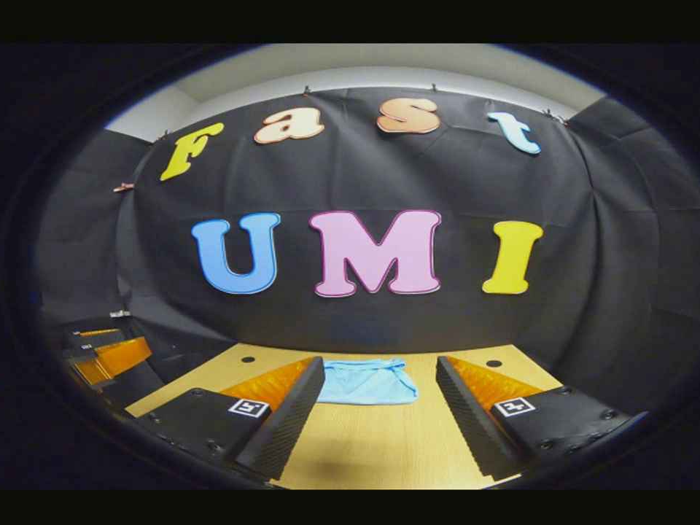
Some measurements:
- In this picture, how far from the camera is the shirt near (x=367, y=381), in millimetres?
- Maybe 594 mm.
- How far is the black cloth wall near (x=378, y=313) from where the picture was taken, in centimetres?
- Looks like 70.1 cm.
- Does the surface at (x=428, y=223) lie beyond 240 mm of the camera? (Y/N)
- Y
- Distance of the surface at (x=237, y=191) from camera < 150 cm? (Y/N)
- Y
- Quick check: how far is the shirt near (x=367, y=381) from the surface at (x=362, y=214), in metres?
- About 0.585 m apart.
